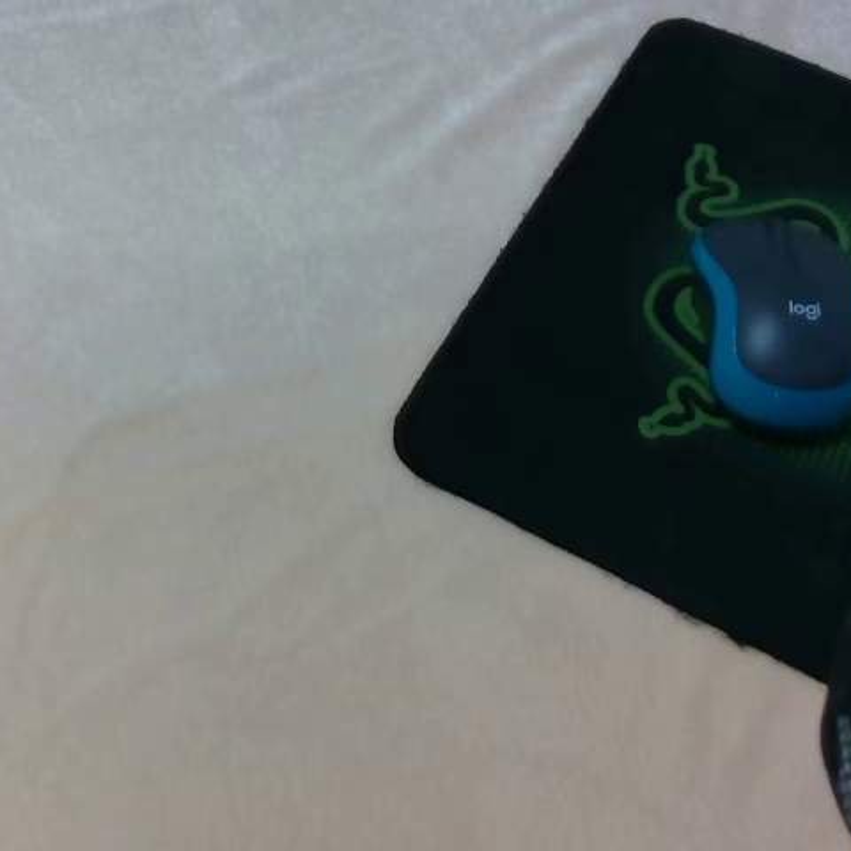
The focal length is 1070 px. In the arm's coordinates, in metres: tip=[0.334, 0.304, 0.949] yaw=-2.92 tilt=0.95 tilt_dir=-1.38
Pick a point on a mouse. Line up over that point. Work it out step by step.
Mouse: at (784, 318)
Where the gripper would land: below the image
Error right in the image ≈ 0.160 m
Error up in the image ≈ 0.188 m
Image right, in the arm's axes = (cos(yaw), sin(yaw)) = (cos(-2.92), sin(-2.92)) = (-0.976, -0.220)
Image up, in the arm's axes = (-sin(yaw), cos(yaw)) = (0.220, -0.976)
Move = error right * image right + error up * image up = 0.160 * (-0.976, -0.220) + 0.188 * (0.220, -0.976) = (-0.115, -0.219) m
Target = tip + move = (0.334, 0.304) + (-0.115, -0.219) = (0.219, 0.085) m
Distance to move = sqrt((-0.115)^2 + (-0.219)^2) = 0.247 m
Already lined up (within 0.02 m)? 0.247 >= 0.02, so no
